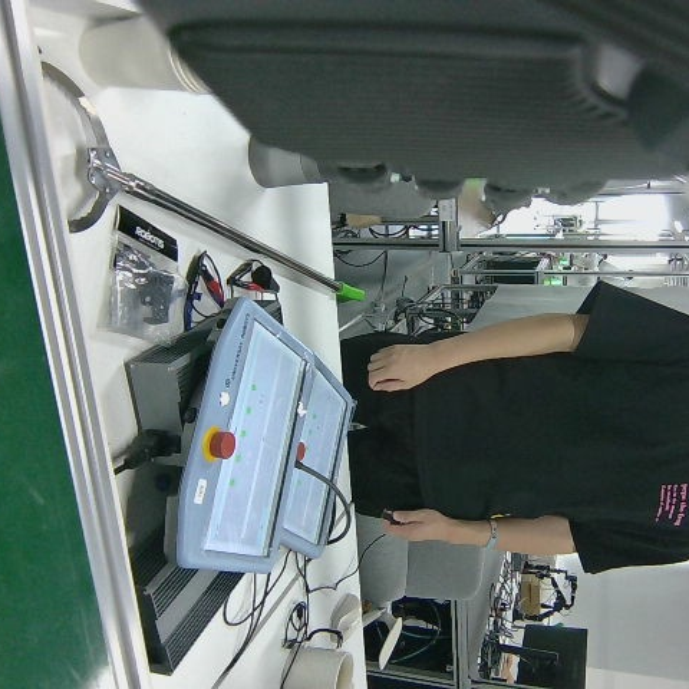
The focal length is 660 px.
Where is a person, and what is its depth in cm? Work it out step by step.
Pixel: (584, 432)
Opposite edges: (608, 287), (637, 566)
Apparent span = sqrt((637 - 608)**2 + (566 - 287)**2) = 281 px
Physical span ~ 52.4 cm
Distance from the camera = focal length * physical span / apparent span = 660 * 52.4 / 281 = 123.1 cm
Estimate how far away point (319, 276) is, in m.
1.146
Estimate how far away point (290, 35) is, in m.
0.085
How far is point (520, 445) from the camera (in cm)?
119.9
